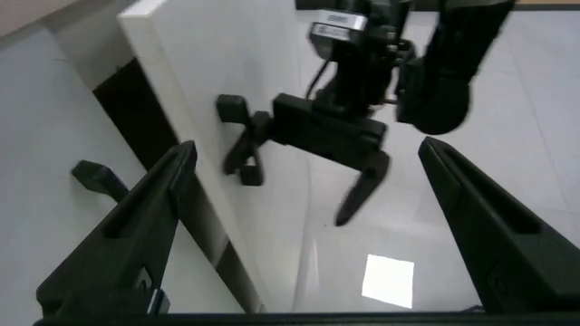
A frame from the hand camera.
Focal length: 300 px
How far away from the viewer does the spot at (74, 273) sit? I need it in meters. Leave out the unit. 0.070
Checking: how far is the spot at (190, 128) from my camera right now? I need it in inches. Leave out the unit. 8.1
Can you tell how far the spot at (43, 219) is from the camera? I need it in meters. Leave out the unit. 0.190
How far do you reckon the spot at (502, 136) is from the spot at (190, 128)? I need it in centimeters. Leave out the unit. 116.8
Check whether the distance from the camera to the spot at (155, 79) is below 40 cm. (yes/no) yes
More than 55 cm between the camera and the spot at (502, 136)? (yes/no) yes
